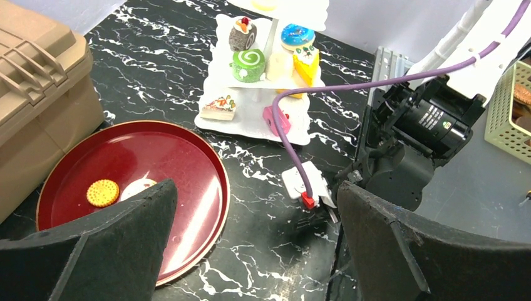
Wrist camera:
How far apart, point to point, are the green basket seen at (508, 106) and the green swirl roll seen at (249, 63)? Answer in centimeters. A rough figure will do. I get 69 cm.
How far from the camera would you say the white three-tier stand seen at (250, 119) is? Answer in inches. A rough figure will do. Looks like 24 in.
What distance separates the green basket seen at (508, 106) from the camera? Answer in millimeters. About 679 mm.
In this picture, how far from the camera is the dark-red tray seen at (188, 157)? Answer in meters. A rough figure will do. I'd estimate 0.53 m.
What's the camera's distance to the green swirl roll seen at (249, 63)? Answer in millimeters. Somewhere near 463 mm.
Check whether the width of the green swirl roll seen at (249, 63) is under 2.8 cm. no
